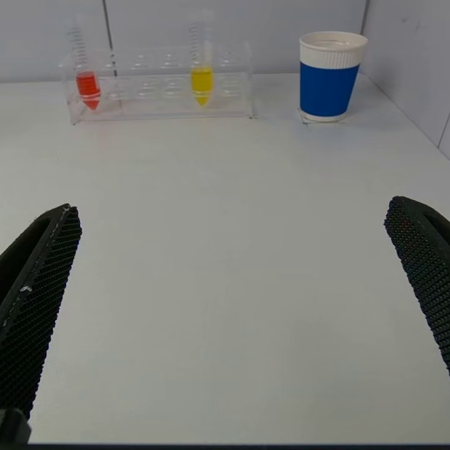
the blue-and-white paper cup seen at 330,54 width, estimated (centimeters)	6.3
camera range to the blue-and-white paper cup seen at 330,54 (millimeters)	446
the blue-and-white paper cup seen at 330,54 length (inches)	4.2
